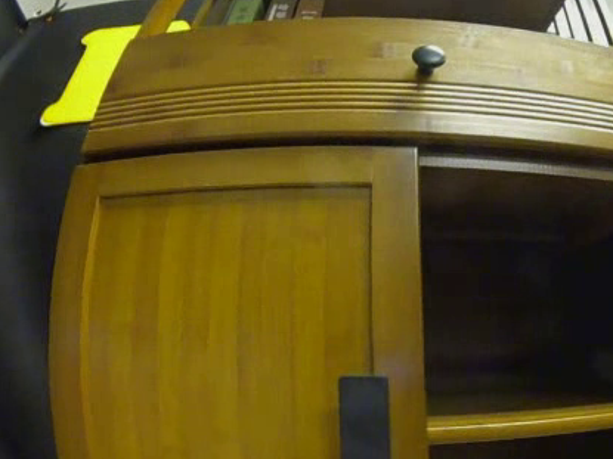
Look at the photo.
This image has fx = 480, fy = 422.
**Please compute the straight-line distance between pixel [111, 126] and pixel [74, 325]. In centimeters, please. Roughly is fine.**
18 centimeters

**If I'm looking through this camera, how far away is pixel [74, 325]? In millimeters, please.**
318 millimeters

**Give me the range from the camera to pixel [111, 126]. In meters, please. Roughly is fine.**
0.38 meters

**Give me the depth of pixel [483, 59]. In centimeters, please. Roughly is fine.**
37 centimeters

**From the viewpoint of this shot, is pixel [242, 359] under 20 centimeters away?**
no

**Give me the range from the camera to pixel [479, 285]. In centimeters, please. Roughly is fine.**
65 centimeters

